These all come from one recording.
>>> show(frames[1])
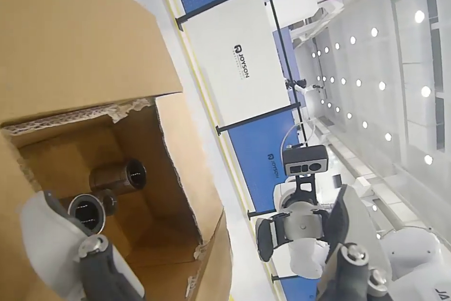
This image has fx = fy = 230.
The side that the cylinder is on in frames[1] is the left.
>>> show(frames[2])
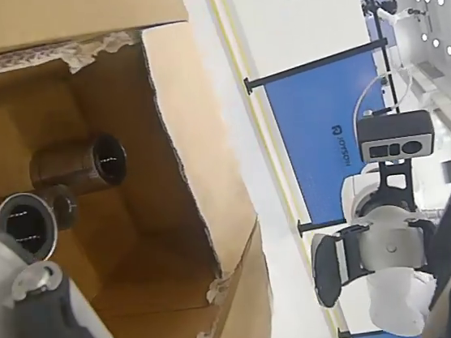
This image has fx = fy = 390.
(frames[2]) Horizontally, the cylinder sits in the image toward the left.
